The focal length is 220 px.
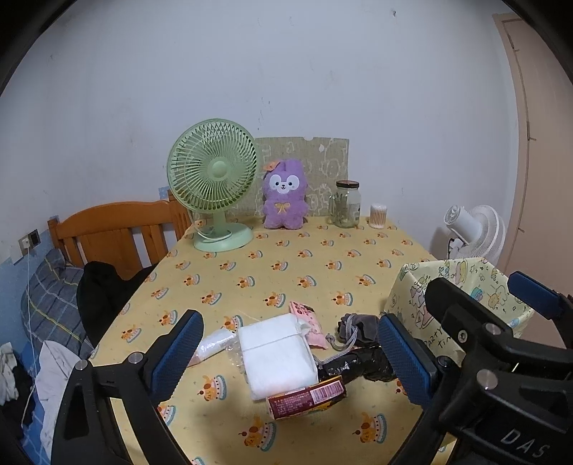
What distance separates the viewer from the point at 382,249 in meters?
0.533

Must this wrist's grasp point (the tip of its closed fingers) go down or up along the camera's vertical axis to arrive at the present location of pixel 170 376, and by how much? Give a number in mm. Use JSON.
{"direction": "down", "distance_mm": 18}

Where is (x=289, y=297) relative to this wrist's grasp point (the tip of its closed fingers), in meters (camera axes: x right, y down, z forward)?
(0.002, 0.048, 0.251)

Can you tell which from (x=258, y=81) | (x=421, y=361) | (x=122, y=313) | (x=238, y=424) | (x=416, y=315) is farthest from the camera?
(x=258, y=81)

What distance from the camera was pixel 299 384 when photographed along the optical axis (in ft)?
0.615

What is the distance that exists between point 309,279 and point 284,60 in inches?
27.25

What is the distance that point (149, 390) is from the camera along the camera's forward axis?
5.6 cm

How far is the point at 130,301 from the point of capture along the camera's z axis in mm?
354

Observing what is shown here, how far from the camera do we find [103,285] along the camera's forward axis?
1.961 ft

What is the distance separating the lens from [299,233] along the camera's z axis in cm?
64.2

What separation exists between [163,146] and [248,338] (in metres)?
0.731

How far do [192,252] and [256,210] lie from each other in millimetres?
296

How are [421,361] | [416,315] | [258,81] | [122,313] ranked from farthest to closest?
1. [258,81]
2. [122,313]
3. [416,315]
4. [421,361]

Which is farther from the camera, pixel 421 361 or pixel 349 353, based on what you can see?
pixel 349 353

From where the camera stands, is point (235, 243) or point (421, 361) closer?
point (421, 361)

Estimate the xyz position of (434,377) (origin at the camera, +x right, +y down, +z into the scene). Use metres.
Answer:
(0.054, 0.047, 0.058)

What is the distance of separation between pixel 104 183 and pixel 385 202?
1.143 metres

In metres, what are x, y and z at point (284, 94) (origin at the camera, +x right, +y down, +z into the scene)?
(-0.016, -0.506, 0.585)

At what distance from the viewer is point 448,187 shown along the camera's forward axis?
737 millimetres

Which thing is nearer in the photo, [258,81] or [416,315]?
[416,315]

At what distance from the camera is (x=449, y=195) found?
0.752 metres

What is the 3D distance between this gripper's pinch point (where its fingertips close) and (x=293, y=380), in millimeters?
110

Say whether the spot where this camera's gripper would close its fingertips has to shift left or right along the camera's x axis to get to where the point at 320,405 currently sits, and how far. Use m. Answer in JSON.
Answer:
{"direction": "right", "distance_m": 0.029}

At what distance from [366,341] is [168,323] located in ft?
1.003

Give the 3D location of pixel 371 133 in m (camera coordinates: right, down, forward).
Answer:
(0.285, -0.406, 0.652)

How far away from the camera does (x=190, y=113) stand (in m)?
0.586

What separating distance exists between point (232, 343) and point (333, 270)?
0.867ft
